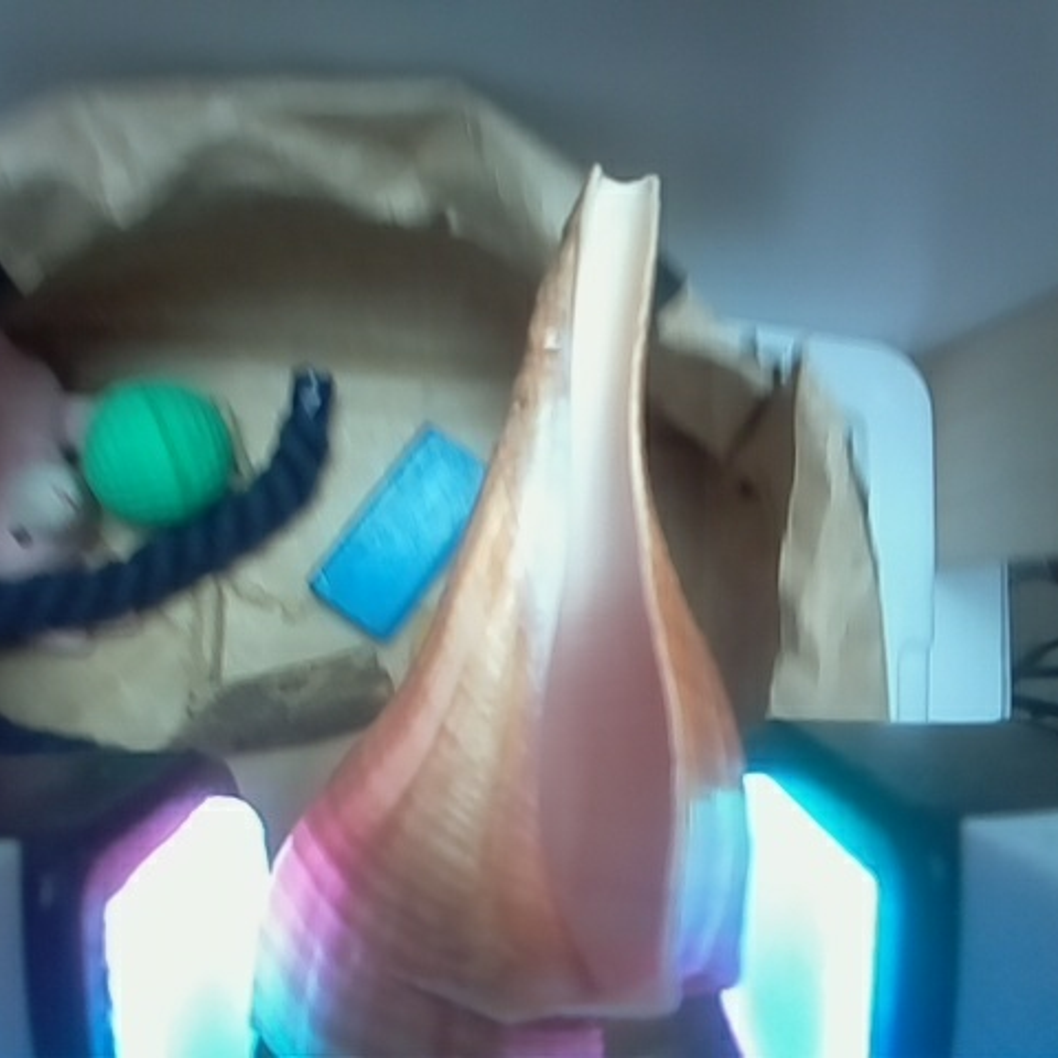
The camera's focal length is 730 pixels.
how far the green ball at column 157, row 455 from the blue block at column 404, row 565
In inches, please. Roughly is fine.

They're about 3 inches apart.

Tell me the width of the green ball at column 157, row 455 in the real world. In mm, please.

About 39 millimeters, judging by the image.

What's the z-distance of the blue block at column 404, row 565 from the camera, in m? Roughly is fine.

Roughly 0.21 meters from the viewpoint.

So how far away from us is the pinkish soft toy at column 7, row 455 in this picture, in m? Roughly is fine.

About 0.17 meters from the camera.

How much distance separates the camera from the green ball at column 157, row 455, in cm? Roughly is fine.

Roughly 18 centimeters from the viewpoint.

